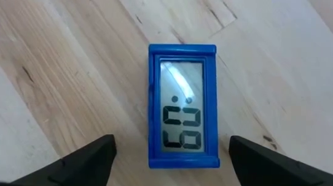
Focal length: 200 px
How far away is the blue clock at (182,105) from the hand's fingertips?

Something like 2.8 cm.

